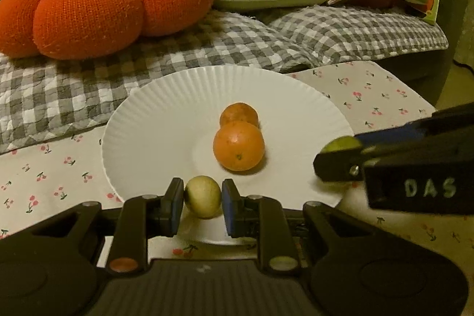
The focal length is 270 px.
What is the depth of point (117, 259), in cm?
6.2
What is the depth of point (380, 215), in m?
0.181
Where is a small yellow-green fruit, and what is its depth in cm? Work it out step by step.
Position in the image: (203, 197)
Edge pixels: (202, 175), (204, 219)
Size in pixels = sqrt((204 - 202)^2 + (219 - 175)^2) = 44 px
Actual size ≈ 2.6 cm
Distance from the camera = focal length * actual size / size in pixels = 270 * 2.6 / 44 = 16.0 cm
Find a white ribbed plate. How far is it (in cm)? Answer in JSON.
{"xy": [156, 124], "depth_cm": 25.2}
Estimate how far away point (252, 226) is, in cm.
10.0
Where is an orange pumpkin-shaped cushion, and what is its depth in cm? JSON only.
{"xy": [105, 0], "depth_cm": 25.1}
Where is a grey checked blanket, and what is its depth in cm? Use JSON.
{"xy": [24, 95], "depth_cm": 26.2}
